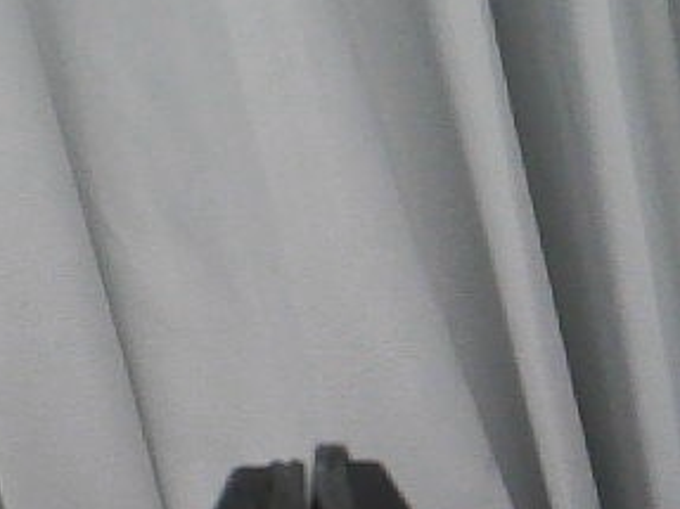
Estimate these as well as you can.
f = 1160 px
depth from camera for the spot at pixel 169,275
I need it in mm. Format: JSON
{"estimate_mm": 661}
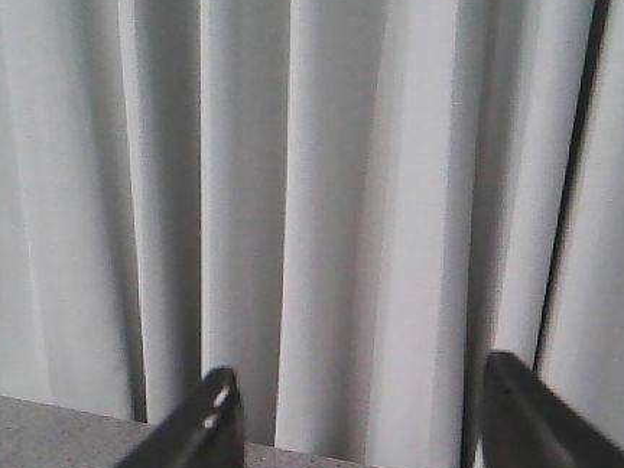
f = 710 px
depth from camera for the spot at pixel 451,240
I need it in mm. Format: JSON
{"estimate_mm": 615}
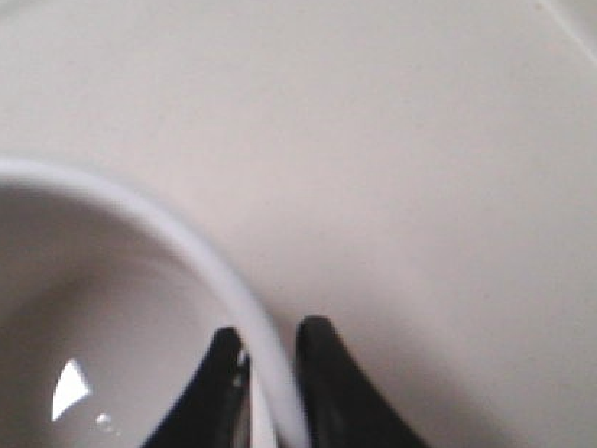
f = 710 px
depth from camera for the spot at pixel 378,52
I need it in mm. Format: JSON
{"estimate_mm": 216}
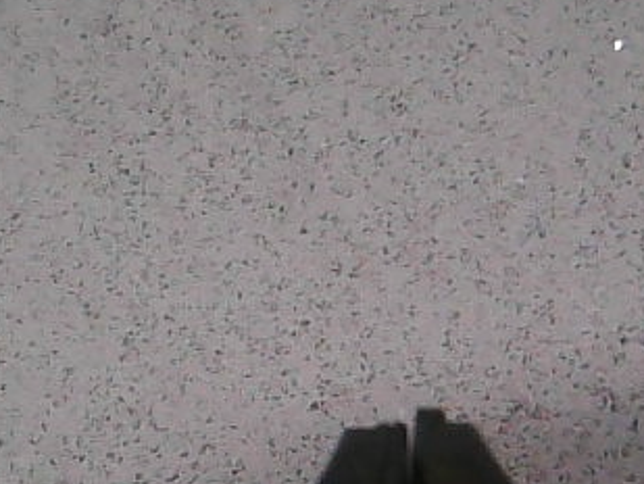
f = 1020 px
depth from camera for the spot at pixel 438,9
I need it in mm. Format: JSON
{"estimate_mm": 394}
